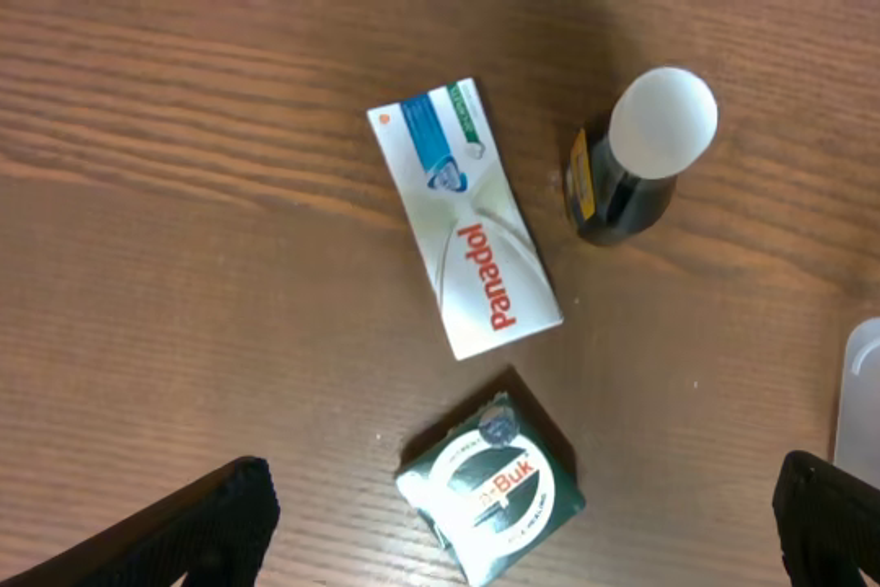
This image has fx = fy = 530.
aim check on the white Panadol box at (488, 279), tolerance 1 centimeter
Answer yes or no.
No
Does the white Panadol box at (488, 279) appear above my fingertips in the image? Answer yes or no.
Yes.
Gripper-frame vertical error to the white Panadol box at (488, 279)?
You'd move 24 millimeters down.
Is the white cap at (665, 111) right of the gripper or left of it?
Pretty sure it's right.
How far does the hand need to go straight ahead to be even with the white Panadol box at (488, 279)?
Around 140 millimeters to go.
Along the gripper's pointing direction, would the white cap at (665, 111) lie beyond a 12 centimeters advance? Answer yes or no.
No
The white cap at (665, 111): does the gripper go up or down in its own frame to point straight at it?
Move the gripper up.
